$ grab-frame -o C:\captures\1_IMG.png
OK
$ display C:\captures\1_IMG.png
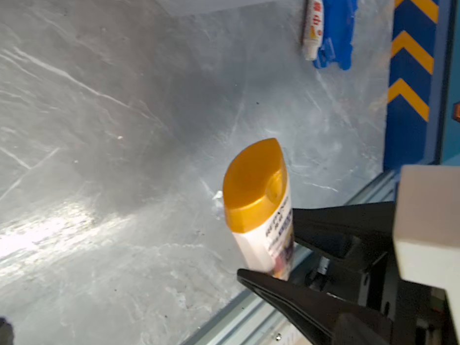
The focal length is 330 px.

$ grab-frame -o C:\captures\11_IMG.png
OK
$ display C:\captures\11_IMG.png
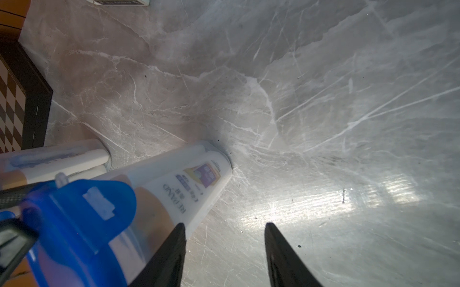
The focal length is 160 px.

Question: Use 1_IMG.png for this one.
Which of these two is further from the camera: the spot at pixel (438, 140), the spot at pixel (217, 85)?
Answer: the spot at pixel (438, 140)

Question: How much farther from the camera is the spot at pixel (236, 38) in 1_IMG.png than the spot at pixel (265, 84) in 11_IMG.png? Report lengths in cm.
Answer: 14.0 centimetres

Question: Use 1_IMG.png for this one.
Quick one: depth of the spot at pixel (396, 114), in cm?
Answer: 71.2 centimetres

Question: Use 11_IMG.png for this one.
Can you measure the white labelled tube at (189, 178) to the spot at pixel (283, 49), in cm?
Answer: 13.9 centimetres

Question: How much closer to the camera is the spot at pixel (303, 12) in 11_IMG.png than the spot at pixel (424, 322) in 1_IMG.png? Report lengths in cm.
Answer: 3.5 centimetres

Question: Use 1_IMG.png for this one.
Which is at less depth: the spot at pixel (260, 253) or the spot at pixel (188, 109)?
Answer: the spot at pixel (260, 253)

